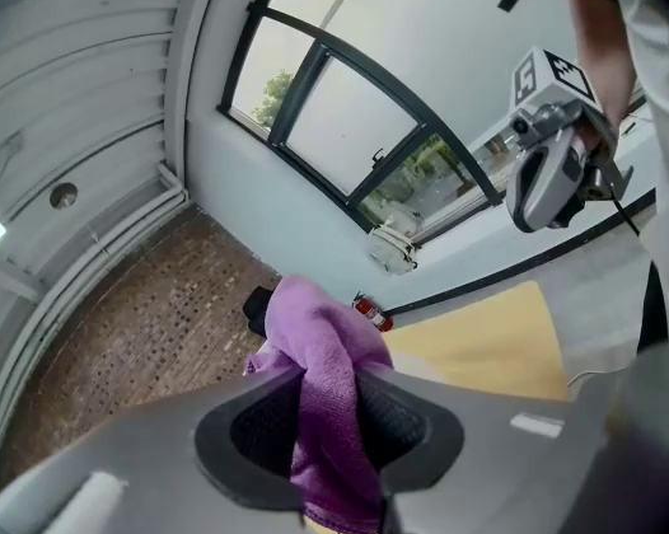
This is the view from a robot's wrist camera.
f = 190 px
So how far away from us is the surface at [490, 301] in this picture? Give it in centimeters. Approx. 37.8 centimeters
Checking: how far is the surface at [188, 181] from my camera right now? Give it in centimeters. Approx. 179.0 centimeters
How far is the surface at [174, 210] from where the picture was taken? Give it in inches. Approx. 67.8 inches
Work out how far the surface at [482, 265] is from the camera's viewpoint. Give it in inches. Approx. 43.8 inches
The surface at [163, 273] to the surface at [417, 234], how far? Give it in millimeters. Approx. 2480 millimeters
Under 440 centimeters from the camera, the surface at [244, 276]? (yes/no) Yes
